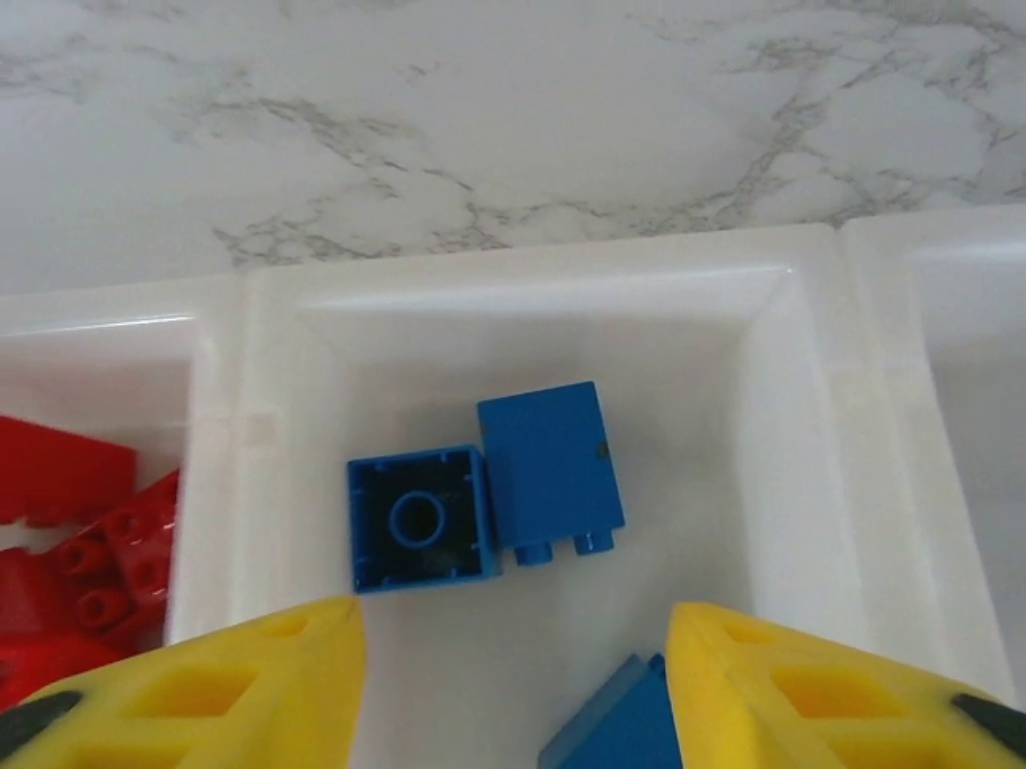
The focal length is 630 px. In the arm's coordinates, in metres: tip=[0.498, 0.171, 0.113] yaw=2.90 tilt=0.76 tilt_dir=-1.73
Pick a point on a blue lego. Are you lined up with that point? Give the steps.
Blue lego: pixel (547, 449)
Going straight down, the gripper lands at: (543, 618)
Offset right in the image ≈ 0.002 m
Offset up in the image ≈ 0.041 m
Image right, in the arm's axes = (cos(yaw), sin(yaw)) = (cos(2.90), sin(2.90)) = (-0.971, 0.239)
Image up, in the arm's axes = (-sin(yaw), cos(yaw)) = (-0.239, -0.971)
Move = offset right · image right + offset up · image up = 0.002 · (-0.971, 0.239) + 0.041 · (-0.239, -0.971) = (-0.012, -0.039) m
New position = tip + move = (0.498, 0.171) + (-0.012, -0.039) = (0.486, 0.132) m
Distance to move = √((-0.012)² + (-0.039)²) = 0.041 m
Lined up (within 0.02 m)? 0.041 ≥ 0.02, so no
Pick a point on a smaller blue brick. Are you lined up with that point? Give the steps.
Smaller blue brick: pixel (621, 729)
Going straight down, the gripper lands at: (543, 618)
Offset right in the image ≈ 0.018 m
Offset up in the image ≈ -0.023 m
Image right, in the arm's axes = (cos(yaw), sin(yaw)) = (cos(2.90), sin(2.90)) = (-0.971, 0.239)
Image up, in the arm's axes = (-sin(yaw), cos(yaw)) = (-0.239, -0.971)
Move = offset right · image right + offset up · image up = 0.018 · (-0.971, 0.239) + (-0.023) · (-0.239, -0.971) = (-0.012, 0.027) m
New position = tip + move = (0.498, 0.171) + (-0.012, 0.027) = (0.486, 0.198) m
Distance to move = √((-0.012)² + 0.027²) = 0.030 m
Lined up (within 0.02 m)? 0.030 ≥ 0.02, so no
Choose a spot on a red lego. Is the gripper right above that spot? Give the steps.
Red lego: pixel (61, 476)
Going straight down, the gripper lands at: (543, 618)
Offset right in the image ≈ -0.131 m
Offset up in the image ≈ 0.036 m
Image right, in the arm's axes = (cos(yaw), sin(yaw)) = (cos(2.90), sin(2.90)) = (-0.971, 0.239)
Image up, in the arm's axes = (-sin(yaw), cos(yaw)) = (-0.239, -0.971)
Move = offset right · image right + offset up · image up = -0.131 · (-0.971, 0.239) + 0.036 · (-0.239, -0.971) = (0.119, -0.066) m
New position = tip + move = (0.498, 0.171) + (0.119, -0.066) = (0.617, 0.105) m
Distance to move = √(0.119² + (-0.066)²) = 0.136 m
Lined up (within 0.02 m)? 0.136 ≥ 0.02, so no
